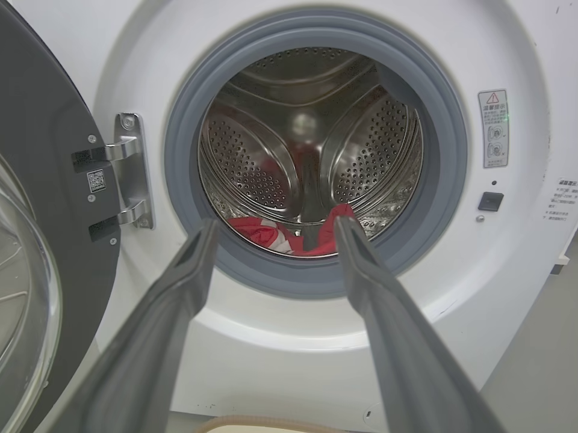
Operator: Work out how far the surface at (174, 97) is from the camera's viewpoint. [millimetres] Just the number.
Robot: 305
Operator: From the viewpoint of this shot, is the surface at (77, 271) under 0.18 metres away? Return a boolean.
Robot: False
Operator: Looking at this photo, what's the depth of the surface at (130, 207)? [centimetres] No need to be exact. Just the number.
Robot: 34
